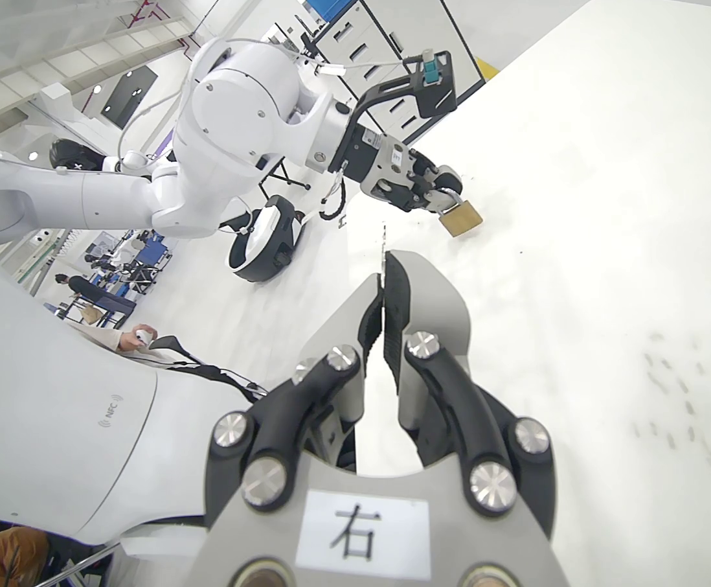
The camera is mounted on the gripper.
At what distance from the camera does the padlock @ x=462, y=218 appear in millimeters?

~369 millimeters

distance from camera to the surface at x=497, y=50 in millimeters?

~2040 millimeters

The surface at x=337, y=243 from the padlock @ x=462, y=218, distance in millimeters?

~1439 millimeters

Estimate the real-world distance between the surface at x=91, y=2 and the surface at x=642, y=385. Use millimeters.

~6487 millimeters

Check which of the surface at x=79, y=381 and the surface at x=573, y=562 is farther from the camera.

The surface at x=79, y=381

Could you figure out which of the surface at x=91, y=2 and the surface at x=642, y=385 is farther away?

The surface at x=91, y=2

